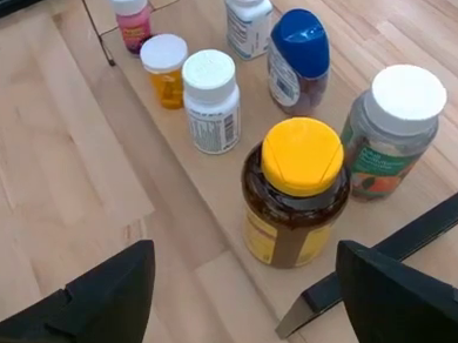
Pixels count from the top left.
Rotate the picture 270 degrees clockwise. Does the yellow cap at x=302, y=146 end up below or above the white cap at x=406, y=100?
Below.
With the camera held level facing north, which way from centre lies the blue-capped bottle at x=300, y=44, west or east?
East.
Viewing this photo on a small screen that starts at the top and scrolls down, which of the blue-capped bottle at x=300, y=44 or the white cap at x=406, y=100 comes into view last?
The white cap.
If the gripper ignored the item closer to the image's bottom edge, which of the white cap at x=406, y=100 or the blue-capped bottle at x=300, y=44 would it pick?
The blue-capped bottle.
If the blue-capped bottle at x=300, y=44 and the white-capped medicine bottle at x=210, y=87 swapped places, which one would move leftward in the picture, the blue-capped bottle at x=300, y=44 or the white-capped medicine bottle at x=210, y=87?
The blue-capped bottle.
